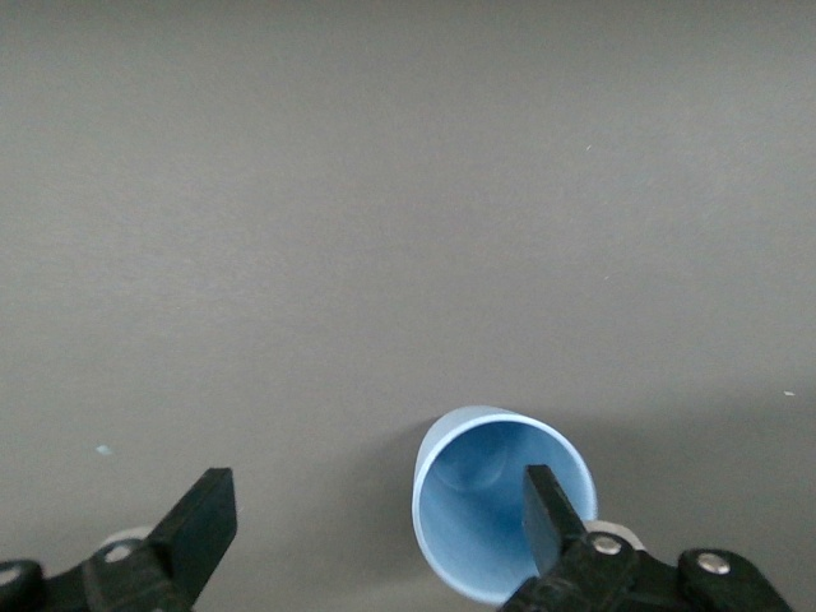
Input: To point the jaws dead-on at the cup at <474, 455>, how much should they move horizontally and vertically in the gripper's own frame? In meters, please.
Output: Right by 0.050 m; down by 0.042 m
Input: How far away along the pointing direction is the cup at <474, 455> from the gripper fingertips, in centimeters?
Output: 14.5 cm
